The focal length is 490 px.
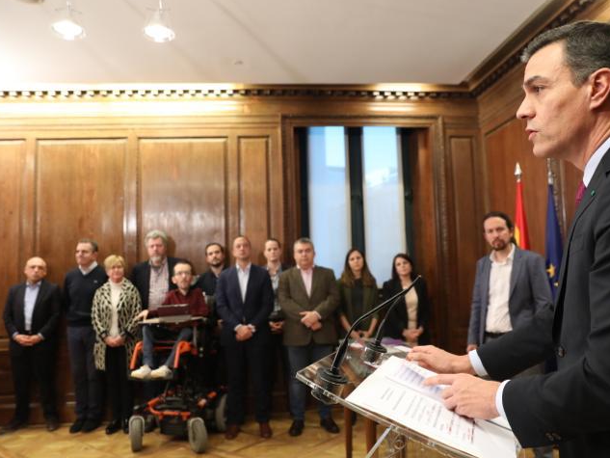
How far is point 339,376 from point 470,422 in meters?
0.27

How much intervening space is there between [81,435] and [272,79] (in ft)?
12.1

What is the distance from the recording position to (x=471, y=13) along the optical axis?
380 centimetres

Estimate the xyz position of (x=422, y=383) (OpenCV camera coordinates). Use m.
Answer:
(0.23, 0.30, 0.96)

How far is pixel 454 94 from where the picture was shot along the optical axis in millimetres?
5289

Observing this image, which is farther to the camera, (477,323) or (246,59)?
(246,59)

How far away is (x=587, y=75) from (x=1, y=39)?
4574 millimetres

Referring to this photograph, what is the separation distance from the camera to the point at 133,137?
5.20 metres

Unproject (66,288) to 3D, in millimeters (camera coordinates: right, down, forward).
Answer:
(-2208, 557, 4716)

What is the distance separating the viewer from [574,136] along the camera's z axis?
88cm

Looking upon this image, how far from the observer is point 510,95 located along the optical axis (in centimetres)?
462

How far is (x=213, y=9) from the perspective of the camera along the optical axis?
368 centimetres

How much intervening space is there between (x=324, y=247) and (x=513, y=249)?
9.43ft

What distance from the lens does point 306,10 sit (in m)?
3.71

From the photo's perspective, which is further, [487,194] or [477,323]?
[487,194]

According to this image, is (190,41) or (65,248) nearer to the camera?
(190,41)

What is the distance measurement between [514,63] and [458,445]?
4.51 metres

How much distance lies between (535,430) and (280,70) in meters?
4.52

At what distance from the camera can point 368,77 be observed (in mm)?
5008

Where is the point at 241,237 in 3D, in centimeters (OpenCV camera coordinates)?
(-56, 8, 442)

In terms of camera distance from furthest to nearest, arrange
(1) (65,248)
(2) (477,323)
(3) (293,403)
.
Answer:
1. (1) (65,248)
2. (3) (293,403)
3. (2) (477,323)

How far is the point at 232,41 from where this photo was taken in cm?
421

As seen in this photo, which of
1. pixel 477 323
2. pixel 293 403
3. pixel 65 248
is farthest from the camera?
pixel 65 248
